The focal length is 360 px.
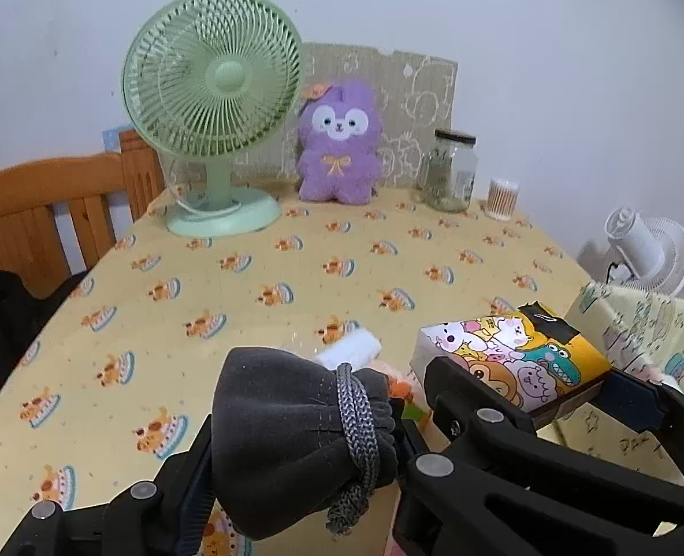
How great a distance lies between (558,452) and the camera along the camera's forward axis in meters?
0.061

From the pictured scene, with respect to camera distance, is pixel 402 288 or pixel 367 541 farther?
pixel 402 288

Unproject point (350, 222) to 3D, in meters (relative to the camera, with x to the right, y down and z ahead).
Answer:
(0.014, -0.080, 0.514)

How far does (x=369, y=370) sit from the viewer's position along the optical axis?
4.06 inches

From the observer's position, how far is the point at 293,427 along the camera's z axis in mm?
86

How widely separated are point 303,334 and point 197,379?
95 mm

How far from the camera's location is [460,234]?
0.518m

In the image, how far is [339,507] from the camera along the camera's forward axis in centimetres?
8.1

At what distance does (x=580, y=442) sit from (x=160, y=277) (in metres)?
0.419

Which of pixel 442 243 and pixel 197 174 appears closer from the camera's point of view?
pixel 442 243

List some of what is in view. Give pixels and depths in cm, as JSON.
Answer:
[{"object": "limp grey pouch", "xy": [287, 436], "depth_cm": 8.5}]

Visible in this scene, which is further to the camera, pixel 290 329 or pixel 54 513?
pixel 290 329

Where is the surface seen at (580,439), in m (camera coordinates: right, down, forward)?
(0.169, 0.101, 0.186)

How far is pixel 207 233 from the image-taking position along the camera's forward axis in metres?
0.452

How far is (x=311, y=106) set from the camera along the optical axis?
560 millimetres

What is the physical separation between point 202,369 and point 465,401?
21.2cm

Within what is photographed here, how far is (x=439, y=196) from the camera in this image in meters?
0.597

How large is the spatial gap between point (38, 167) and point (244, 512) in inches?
32.76
